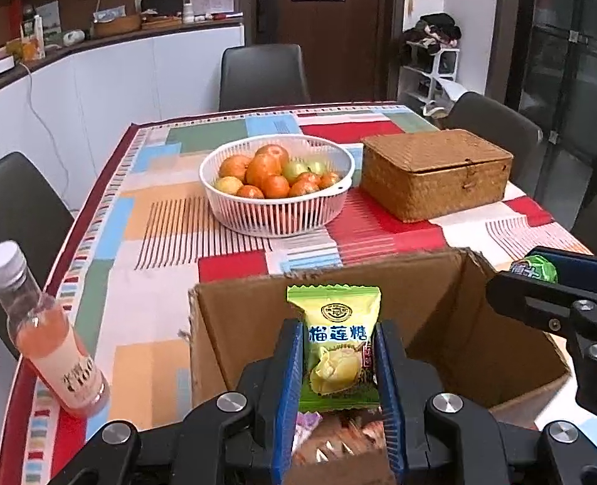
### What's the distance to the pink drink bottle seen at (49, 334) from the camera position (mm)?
About 284 millimeters from the camera.

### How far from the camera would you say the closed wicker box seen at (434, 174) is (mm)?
About 572 millimeters from the camera.

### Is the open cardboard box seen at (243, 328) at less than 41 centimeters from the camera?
Yes

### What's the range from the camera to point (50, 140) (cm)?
The depth is 135.7 centimeters.

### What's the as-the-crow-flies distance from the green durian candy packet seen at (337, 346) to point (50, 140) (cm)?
170.5 centimeters

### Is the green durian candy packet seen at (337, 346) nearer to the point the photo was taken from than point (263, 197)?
Yes

